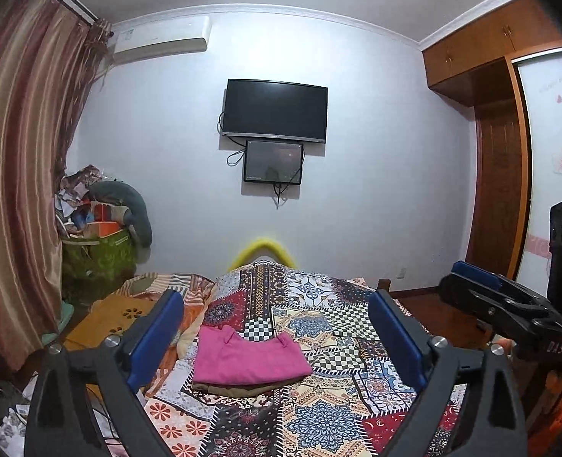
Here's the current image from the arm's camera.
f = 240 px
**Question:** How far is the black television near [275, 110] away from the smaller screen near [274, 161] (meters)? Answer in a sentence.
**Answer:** distance from the black television near [275, 110] to the smaller screen near [274, 161] is roughly 0.366 meters

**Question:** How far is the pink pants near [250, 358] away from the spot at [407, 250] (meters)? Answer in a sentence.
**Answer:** distance from the pink pants near [250, 358] to the spot at [407, 250] is roughly 1.870 meters

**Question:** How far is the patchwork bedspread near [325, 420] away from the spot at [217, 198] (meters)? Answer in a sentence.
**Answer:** distance from the patchwork bedspread near [325, 420] to the spot at [217, 198] is roughly 1.526 meters

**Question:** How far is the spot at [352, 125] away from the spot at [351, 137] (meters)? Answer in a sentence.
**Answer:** distance from the spot at [352, 125] to the spot at [351, 137] is roughly 0.101 meters

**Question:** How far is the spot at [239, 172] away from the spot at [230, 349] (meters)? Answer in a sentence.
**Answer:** distance from the spot at [239, 172] to the spot at [230, 349] is roughly 1.320 meters

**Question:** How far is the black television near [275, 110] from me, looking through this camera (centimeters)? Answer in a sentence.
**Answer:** Seen from the camera, the black television near [275, 110] lies at a depth of 147.8 centimeters.

